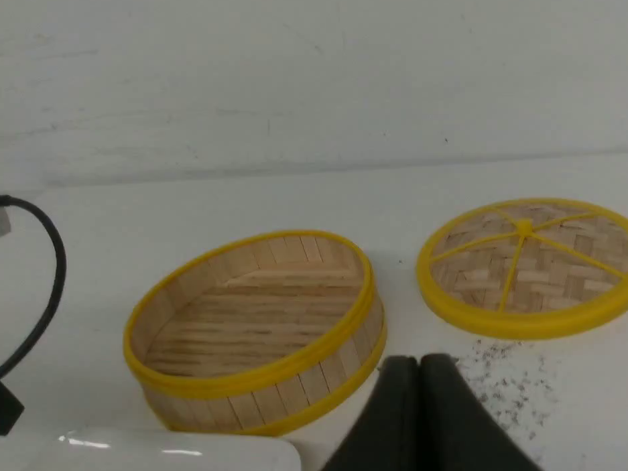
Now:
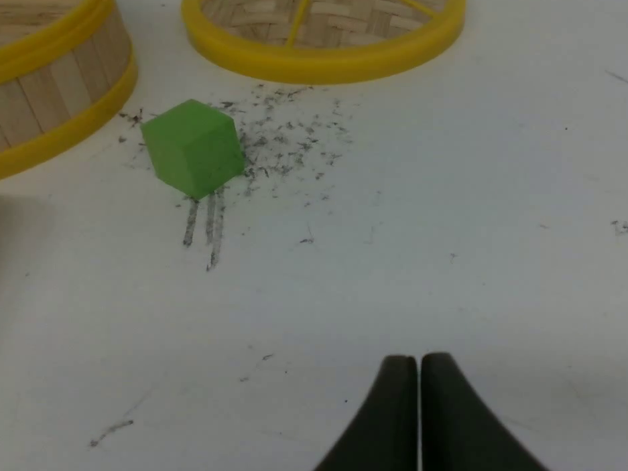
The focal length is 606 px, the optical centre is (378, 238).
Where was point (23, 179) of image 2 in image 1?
[317, 428]
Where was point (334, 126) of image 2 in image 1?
[541, 384]
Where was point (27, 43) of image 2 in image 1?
[327, 337]
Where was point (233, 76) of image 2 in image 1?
[457, 331]
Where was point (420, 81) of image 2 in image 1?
[613, 338]
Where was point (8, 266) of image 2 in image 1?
out of view
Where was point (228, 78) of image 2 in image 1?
[453, 333]
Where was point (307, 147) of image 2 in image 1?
[520, 405]
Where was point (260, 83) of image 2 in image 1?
[478, 338]
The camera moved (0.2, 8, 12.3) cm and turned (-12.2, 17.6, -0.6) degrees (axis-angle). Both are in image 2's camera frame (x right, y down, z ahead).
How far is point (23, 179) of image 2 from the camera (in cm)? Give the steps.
Same point in image 1: (317, 428)
Lens distortion: small
With the camera's turn undone = (317, 428) rotated by (12.2, -17.6, 0.6) degrees = (122, 300)
Disparity in y = 300 - 179 = 121 px
Pixels from centre = 300 - 238 = 62 px
Depth = (focal length · move down - pixels from centre · move ahead) / disparity = (606 · 8 - 62 · 12.3) / 121 = (4848 - 762.6) / 121 = 4085.4 / 121 = 33.8 cm
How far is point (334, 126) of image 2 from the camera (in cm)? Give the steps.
Same point in image 1: (541, 384)
Lens distortion: small
With the camera's turn undone = (541, 384) rotated by (12.2, -17.6, 0.6) degrees = (348, 249)
Disparity in y = 249 - 126 = 123 px
Pixels from centre = 249 - 238 = 11 px
Depth = (focal length · move down - pixels from centre · move ahead) / disparity = (606 · 8 - 11 · 12.3) / 123 = (4848 - 135.3) / 123 = 4712.7 / 123 = 38.3 cm
